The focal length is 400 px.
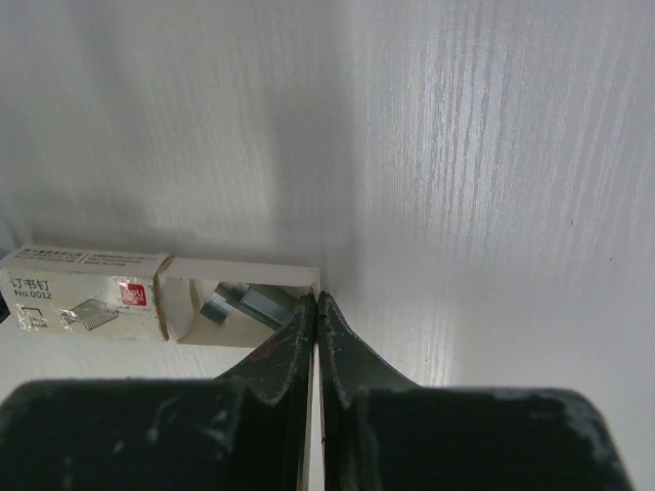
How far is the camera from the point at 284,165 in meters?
0.130

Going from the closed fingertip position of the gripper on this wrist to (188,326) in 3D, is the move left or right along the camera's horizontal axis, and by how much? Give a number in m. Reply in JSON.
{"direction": "left", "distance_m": 0.048}

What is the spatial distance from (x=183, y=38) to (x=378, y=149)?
0.065m

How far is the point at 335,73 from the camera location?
0.116 metres

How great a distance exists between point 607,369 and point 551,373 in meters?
0.022

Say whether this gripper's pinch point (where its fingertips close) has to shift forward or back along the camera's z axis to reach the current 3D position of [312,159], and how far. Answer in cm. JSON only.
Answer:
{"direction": "back", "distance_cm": 2.1}

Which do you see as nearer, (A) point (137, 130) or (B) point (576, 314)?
(A) point (137, 130)

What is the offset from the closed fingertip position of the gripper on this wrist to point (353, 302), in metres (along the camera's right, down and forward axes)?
(0.014, 0.000, 0.004)

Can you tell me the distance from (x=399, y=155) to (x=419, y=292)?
0.171 feet

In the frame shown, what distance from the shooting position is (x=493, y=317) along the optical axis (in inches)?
6.03

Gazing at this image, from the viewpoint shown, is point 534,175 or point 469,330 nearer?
point 534,175

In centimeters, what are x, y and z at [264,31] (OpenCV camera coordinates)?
(-1.8, -6.1, 11.2)

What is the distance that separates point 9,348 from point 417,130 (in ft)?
0.633

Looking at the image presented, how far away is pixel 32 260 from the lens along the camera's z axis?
0.447ft

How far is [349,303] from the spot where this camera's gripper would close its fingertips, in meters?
0.013

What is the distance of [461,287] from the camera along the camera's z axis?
14.8cm

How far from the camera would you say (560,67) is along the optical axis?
112 mm

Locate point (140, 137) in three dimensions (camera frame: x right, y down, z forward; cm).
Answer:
(-6.0, -3.6, 12.8)

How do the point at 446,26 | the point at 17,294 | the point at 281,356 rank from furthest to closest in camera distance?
the point at 17,294 → the point at 446,26 → the point at 281,356

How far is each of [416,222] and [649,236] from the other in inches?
3.11

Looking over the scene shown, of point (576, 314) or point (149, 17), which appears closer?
point (149, 17)

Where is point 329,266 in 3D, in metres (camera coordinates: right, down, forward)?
(0.001, 0.006, 0.146)

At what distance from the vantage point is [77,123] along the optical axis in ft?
0.416

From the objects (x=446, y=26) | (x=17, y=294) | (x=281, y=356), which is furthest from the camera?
(x=17, y=294)

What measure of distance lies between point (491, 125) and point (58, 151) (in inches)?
5.48

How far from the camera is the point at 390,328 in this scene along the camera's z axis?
0.158 meters

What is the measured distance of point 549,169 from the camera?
12.6cm
